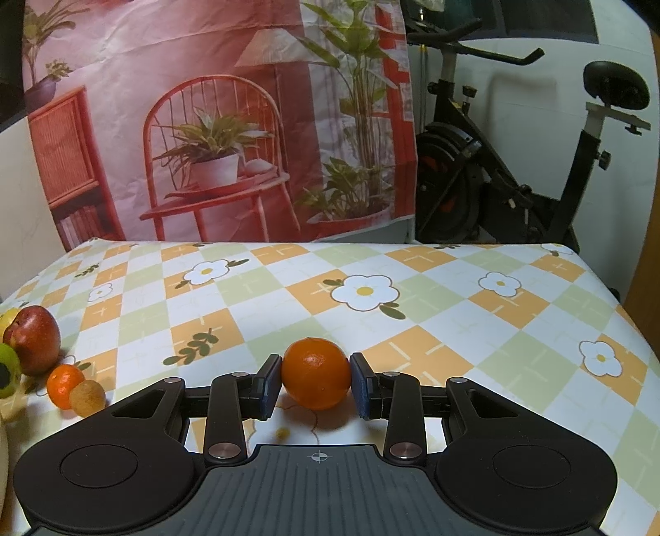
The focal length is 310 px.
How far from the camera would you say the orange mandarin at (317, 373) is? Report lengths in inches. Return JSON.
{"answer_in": 5.2}

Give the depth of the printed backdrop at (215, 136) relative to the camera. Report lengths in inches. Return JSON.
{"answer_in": 29.9}

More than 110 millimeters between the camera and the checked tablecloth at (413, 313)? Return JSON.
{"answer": true}

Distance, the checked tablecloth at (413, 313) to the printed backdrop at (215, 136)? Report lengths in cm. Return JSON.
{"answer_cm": 78.3}

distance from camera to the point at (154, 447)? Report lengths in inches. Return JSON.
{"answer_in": 2.1}

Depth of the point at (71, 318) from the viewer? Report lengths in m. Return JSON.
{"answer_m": 0.283}

